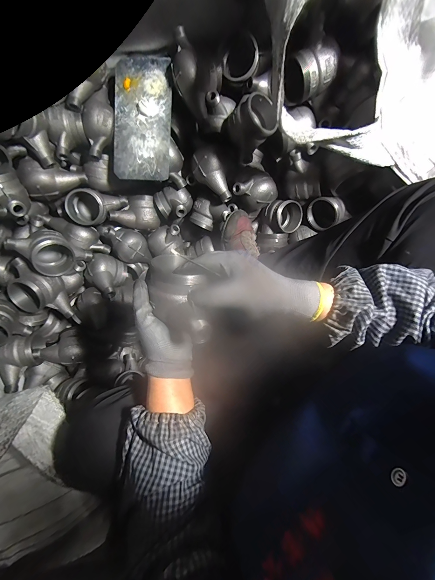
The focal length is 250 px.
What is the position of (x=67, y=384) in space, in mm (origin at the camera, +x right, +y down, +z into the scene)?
(-336, 213, 566)

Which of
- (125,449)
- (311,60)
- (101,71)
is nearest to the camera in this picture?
(125,449)

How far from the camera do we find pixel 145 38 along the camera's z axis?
0.52 m

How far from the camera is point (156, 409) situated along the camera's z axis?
291mm

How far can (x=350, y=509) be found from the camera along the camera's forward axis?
16.9 centimetres

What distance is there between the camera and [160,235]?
653 mm

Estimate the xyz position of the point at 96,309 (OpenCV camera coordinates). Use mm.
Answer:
(-283, 46, 589)

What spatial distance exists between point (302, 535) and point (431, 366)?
15.6 centimetres

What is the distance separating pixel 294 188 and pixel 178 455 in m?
0.55

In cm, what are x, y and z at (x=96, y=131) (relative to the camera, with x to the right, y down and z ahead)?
(-24.6, -32.4, 51.5)

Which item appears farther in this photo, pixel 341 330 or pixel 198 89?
pixel 198 89

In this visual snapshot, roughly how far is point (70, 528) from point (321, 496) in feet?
1.04

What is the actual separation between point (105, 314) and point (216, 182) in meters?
0.40

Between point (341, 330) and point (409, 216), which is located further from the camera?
point (409, 216)

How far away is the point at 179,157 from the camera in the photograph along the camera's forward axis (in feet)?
1.82

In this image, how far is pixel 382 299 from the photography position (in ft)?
0.94

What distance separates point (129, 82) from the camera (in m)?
0.51

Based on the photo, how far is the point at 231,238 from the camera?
1.843ft

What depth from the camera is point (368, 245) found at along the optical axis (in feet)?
1.23

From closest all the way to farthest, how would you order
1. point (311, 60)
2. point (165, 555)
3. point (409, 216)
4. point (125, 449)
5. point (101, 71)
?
point (165, 555) < point (125, 449) < point (409, 216) < point (311, 60) < point (101, 71)

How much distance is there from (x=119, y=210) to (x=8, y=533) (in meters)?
0.57

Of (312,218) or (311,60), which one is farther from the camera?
(312,218)

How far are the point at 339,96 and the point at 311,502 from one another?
66.6 cm
